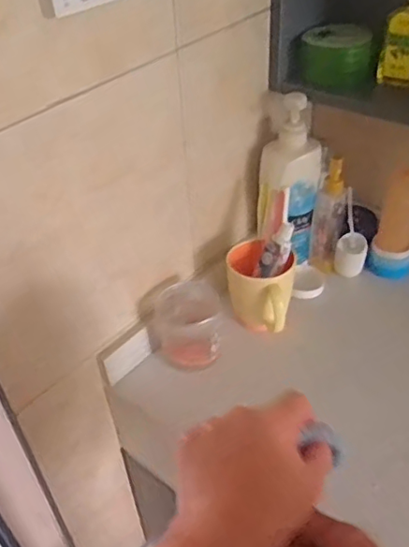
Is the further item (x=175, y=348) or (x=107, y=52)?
(x=175, y=348)

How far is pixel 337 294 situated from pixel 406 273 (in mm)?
113

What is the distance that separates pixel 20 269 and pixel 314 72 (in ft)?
1.52

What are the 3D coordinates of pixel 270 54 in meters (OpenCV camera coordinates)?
(0.082, -0.275, 0.736)

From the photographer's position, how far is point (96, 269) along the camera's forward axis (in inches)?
25.13

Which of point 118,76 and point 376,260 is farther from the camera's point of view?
point 376,260

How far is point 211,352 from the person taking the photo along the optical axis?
0.71 meters

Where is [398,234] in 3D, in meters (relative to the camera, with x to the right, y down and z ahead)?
(0.281, -0.055, 0.831)

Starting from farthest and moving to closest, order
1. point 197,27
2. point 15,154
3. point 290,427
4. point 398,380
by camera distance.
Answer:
point 398,380
point 197,27
point 15,154
point 290,427

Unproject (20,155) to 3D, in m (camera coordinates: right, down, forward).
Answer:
(-0.163, -0.103, 0.504)

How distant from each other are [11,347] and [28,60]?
0.27 metres

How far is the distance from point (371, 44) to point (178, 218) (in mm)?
314

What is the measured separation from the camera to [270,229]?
2.456 ft

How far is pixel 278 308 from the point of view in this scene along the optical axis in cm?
70.3

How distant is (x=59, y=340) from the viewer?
24.76 inches

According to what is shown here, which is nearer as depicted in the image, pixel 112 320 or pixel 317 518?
pixel 317 518

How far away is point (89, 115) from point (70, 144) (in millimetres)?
33

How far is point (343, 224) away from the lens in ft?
2.71

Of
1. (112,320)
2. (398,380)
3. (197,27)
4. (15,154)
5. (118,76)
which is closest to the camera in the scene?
(15,154)

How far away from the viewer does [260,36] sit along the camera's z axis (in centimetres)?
72.0

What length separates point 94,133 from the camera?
56.1cm

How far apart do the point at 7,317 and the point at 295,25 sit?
0.49m

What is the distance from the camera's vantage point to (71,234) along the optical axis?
0.59 meters
